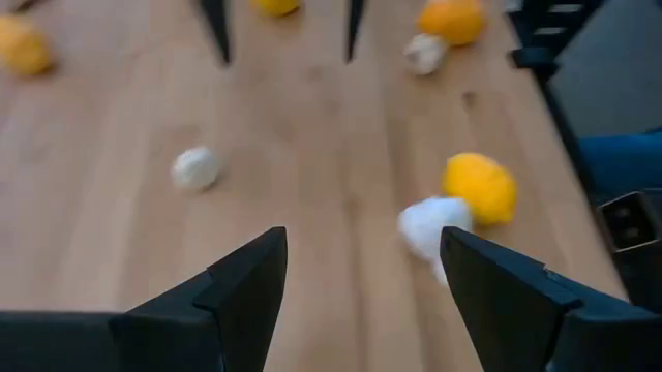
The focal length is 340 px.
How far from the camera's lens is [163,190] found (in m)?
0.301

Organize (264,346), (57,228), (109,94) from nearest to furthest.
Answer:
(264,346)
(57,228)
(109,94)

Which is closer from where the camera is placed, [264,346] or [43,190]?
[264,346]

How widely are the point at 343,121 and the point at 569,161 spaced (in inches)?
9.25

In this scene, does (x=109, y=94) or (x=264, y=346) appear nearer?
(x=264, y=346)

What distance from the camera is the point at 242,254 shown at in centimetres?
8.3

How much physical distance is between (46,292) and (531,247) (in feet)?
1.320

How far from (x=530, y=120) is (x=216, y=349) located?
0.397 meters

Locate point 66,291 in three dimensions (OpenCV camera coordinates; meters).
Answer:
(-0.208, 0.080, 0.258)

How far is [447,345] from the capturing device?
0.257 metres

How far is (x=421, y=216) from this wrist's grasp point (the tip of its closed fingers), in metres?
0.155

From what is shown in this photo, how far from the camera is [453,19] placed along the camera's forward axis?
1.218 feet

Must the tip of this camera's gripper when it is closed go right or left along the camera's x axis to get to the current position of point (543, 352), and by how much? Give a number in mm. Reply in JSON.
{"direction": "right", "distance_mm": 30}

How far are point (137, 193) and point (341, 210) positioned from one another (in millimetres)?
184

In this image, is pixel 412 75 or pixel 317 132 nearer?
pixel 317 132

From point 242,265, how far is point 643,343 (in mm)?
70

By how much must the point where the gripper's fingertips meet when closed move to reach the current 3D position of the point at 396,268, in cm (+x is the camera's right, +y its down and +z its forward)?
(4.3, 4.7, 17.2)

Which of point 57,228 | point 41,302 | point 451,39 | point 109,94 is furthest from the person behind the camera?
point 451,39

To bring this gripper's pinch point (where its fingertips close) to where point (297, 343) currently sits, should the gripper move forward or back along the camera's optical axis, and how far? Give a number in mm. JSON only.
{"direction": "forward", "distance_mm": 142}

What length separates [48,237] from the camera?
0.276 m

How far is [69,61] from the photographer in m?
0.362

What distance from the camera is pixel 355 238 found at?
29.1cm

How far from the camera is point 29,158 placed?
12.10 inches

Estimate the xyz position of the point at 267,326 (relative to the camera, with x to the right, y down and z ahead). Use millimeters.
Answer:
(-16, 34, 83)

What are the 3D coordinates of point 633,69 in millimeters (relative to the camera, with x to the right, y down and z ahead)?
(1133, -452, 1253)

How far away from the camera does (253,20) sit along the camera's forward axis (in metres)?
0.406

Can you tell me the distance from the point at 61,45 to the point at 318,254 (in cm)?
37.3
